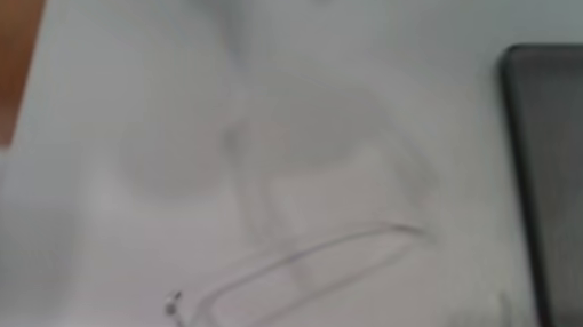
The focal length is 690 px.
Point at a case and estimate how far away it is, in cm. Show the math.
Location: (545, 189)
Edge pixels: (540, 44), (540, 324)
Span in pixels = 324 - 44 = 280 px
True span ~ 15.8 cm
Depth = focal length * true span / span in pixels = 690 * 15.8 / 280 = 38.9 cm
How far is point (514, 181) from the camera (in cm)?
38.9
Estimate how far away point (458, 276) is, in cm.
37.3
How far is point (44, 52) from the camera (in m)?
0.400
